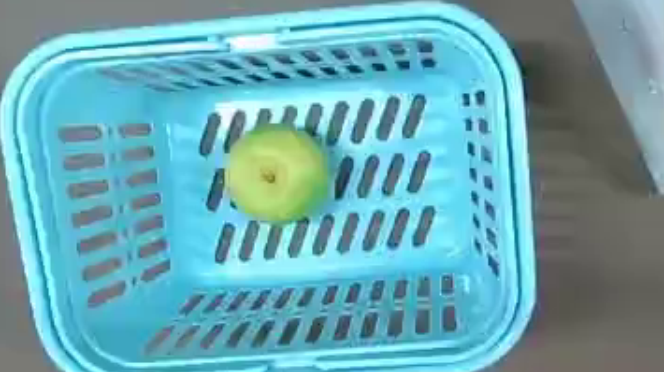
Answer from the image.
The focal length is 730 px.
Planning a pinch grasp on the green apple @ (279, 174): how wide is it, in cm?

About 7.7 centimetres across.

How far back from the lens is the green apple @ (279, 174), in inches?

Estimated at 21.8 inches.

